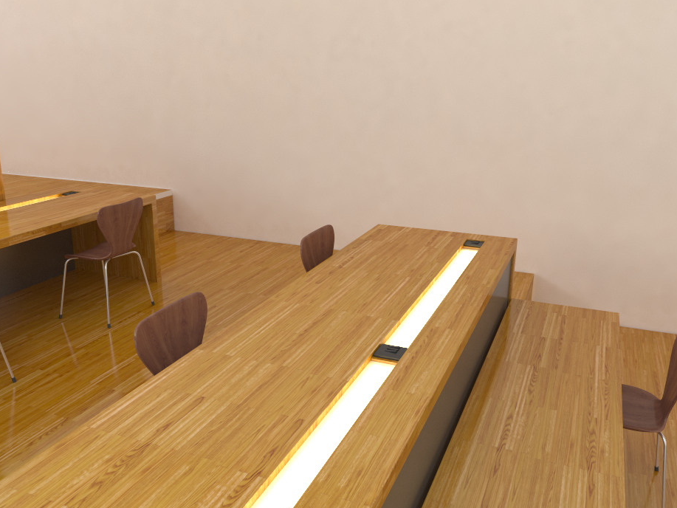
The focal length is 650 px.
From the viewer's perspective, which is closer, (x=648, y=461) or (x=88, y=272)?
(x=648, y=461)

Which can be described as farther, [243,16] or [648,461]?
[243,16]

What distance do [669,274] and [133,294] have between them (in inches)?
142

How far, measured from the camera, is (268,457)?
58.2 inches

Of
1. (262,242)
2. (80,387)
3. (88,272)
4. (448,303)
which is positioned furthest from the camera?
(262,242)

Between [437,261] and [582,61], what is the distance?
223 centimetres

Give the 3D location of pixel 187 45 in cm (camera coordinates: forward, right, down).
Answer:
(542, -125, -172)

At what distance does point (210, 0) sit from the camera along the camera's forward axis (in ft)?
17.2

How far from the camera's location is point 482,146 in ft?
15.6

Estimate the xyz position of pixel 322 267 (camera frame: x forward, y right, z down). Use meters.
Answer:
(2.87, -0.07, 0.06)

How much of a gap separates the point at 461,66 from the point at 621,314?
2.09 m

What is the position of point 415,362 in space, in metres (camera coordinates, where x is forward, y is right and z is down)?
(1.97, 0.23, 0.33)

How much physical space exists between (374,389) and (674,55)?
137 inches

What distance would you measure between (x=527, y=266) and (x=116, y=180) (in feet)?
12.3

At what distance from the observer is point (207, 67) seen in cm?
540

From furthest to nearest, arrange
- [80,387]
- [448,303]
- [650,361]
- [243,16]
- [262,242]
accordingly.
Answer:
[262,242] → [243,16] → [650,361] → [80,387] → [448,303]

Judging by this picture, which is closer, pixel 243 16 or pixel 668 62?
pixel 668 62

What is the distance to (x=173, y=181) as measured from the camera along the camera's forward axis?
5810 millimetres

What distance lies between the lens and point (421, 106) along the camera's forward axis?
4836 millimetres

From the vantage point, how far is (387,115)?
4.95 metres

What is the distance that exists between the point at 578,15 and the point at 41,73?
4.65 meters

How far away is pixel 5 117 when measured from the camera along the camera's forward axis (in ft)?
20.8

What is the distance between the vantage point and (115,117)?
19.3 feet
